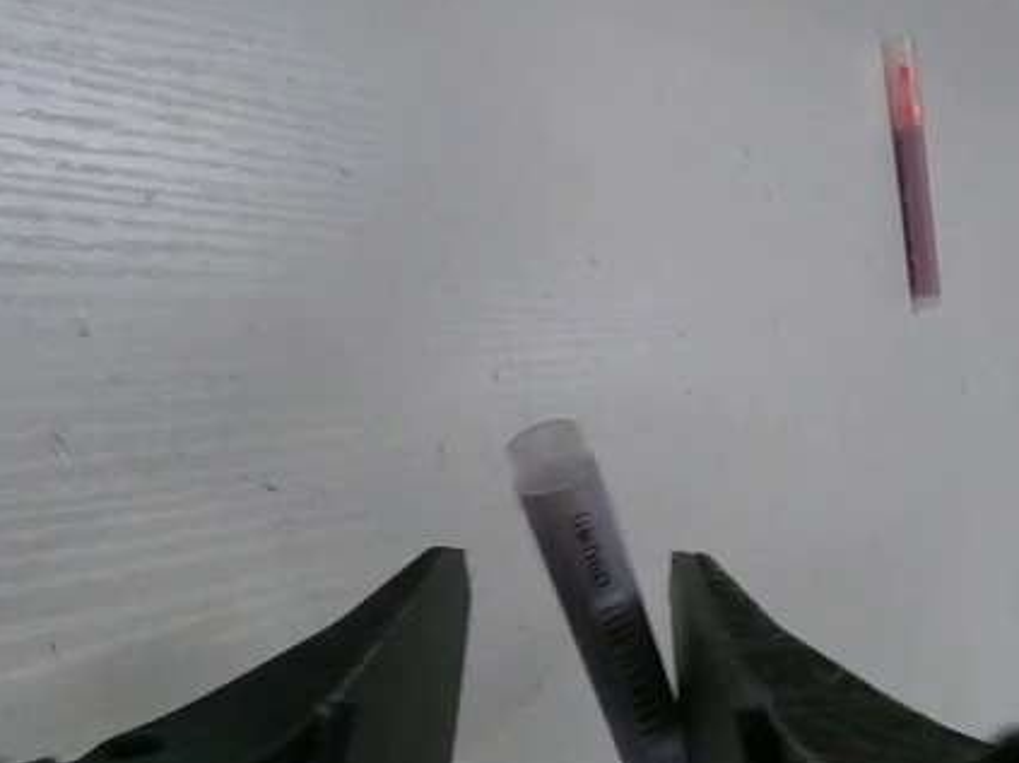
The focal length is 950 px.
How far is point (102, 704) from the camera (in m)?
0.162
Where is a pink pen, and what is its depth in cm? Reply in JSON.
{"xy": [909, 126], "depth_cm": 41.2}
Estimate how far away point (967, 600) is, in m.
0.493
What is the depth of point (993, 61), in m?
0.522
